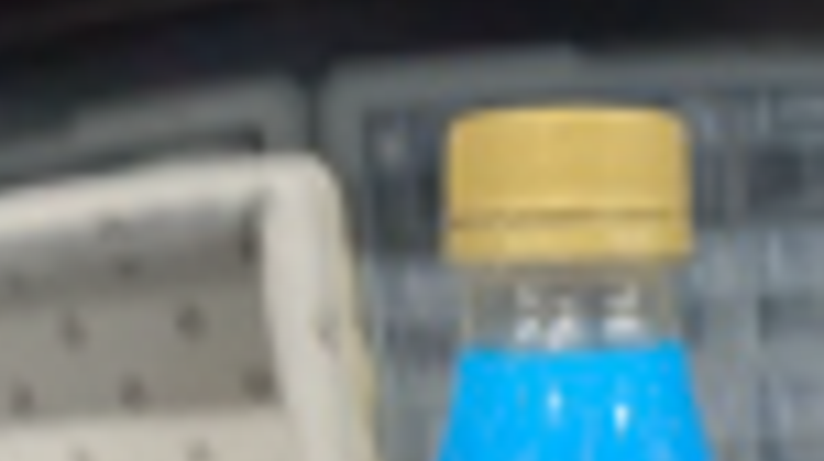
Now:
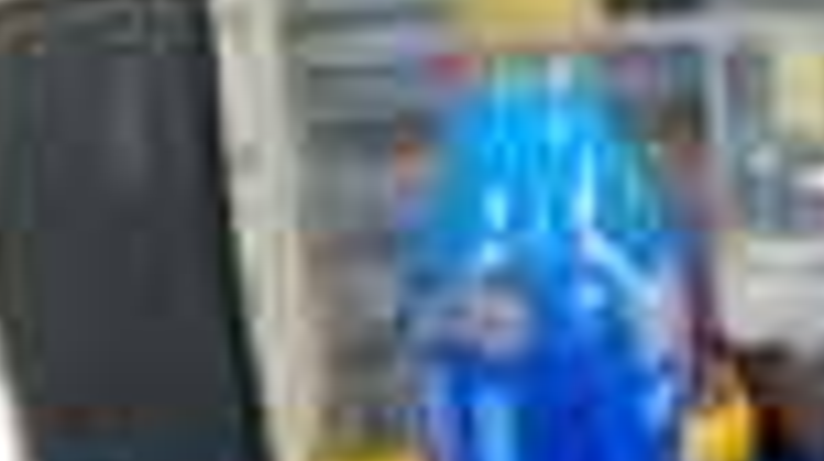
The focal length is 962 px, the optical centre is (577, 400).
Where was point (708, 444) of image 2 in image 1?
out of view
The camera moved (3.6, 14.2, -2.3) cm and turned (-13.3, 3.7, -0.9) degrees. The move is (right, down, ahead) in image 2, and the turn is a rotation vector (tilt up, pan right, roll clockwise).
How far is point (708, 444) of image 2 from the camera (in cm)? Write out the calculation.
In image 1: out of view, so can't triangulate
Depth by eye ≈ 38.2 cm
